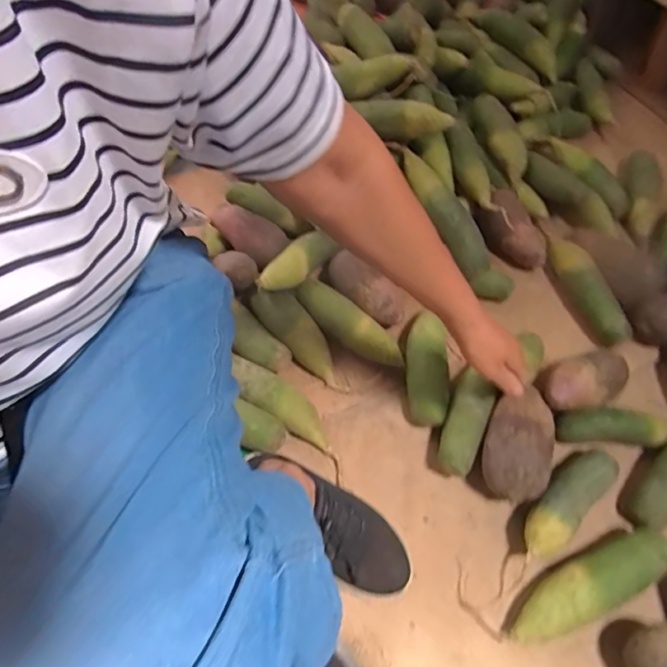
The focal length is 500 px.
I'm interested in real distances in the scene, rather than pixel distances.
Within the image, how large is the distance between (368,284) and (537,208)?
0.35 meters

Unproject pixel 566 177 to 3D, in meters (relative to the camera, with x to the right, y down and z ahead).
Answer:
(0.406, -0.272, 0.852)

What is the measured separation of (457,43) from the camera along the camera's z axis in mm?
941

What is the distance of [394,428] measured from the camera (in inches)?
27.47

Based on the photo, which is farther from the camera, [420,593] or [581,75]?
[581,75]

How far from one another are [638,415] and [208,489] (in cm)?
62.1

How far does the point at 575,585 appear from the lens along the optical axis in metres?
0.56

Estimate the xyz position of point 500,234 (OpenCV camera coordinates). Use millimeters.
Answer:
(266, -158, 785)

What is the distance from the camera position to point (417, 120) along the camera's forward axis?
0.74 metres

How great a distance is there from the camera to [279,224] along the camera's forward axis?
0.84m

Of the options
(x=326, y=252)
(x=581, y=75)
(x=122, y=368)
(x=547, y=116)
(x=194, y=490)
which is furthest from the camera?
(x=581, y=75)

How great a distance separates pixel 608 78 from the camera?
1.05 metres

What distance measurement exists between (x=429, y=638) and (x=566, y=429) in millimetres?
318

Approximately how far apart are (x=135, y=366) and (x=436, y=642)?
1.626ft

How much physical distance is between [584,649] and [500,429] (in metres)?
0.26

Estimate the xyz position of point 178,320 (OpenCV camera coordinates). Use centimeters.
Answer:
(-10.7, -0.9, 35.2)

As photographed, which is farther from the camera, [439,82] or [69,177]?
[439,82]

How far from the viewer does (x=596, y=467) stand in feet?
2.08

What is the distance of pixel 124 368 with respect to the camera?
0.29 meters

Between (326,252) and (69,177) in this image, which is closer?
(69,177)

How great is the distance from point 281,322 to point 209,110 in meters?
0.47

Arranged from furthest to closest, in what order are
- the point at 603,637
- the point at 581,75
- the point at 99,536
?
1. the point at 581,75
2. the point at 603,637
3. the point at 99,536

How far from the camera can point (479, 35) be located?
3.267 ft
